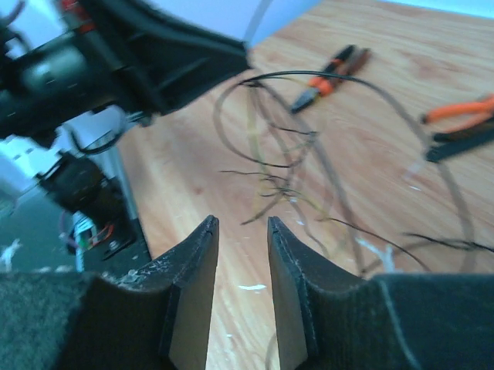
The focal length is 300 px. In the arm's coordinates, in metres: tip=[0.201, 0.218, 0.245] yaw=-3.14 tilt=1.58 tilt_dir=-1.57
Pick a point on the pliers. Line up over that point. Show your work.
Pliers: at (474, 132)
Spot straight below the gripper: (316, 338)
Gap right in the picture ≈ 0.242 m
Gap up in the picture ≈ 0.221 m
Picture right, in the arm's axes = (cos(yaw), sin(yaw)) = (cos(-3.14), sin(-3.14)) = (-1.000, -0.002)
Picture up, in the arm's axes = (-sin(yaw), cos(yaw)) = (0.002, -1.000)
Move = gap right × picture right + gap up × picture up = 0.242 × (-1.000, -0.002) + 0.221 × (0.002, -1.000) = (-0.242, -0.221) m
New position = tip + move = (0.201, 0.218) + (-0.242, -0.221) = (-0.041, -0.003) m
Distance to move = √((-0.242)² + (-0.221)²) = 0.328 m
Lined up to begin with (within 0.02 m)? 0.328 ≥ 0.02, so no
